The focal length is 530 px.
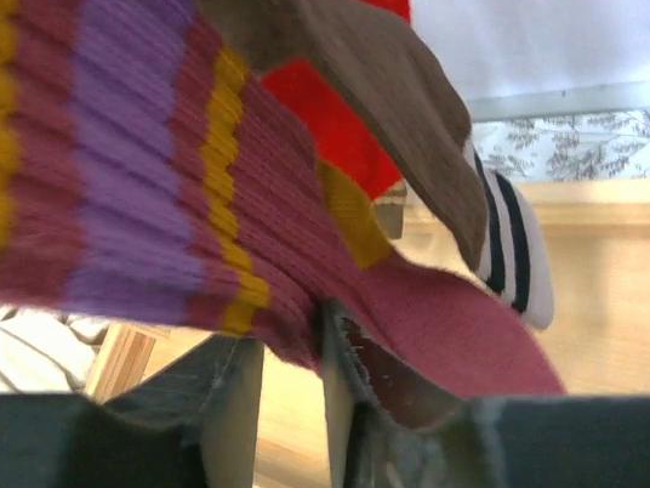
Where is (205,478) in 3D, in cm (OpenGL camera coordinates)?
(-1.6, -3.1, -6.8)

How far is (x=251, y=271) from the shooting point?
0.104 metres

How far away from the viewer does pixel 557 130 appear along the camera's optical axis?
397mm

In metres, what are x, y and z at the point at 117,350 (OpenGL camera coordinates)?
(-0.202, -0.103, -0.495)

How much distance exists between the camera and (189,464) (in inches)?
2.34

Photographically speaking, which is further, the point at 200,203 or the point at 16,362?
the point at 16,362

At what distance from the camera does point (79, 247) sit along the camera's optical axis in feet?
0.236

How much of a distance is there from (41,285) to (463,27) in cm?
38.9

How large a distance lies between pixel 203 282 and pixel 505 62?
0.387m

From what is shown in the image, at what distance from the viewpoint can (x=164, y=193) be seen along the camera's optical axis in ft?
0.293

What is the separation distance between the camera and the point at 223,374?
0.088 m

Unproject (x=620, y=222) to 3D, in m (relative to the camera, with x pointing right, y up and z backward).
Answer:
(0.173, 0.013, -0.317)

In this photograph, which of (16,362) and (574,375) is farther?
(16,362)

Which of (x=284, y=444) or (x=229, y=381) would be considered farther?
(x=284, y=444)

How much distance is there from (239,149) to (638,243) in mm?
299

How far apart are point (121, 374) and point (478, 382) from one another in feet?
1.387

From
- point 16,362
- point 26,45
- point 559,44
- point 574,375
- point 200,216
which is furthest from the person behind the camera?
point 16,362

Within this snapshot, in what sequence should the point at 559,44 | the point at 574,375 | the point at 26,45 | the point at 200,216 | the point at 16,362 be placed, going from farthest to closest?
the point at 16,362 → the point at 559,44 → the point at 574,375 → the point at 200,216 → the point at 26,45

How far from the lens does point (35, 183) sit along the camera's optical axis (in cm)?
7.0

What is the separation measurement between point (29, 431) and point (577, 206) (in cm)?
33.1

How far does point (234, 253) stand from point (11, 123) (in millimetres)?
45

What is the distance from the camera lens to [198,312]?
0.292 feet

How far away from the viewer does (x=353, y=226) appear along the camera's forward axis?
0.530ft
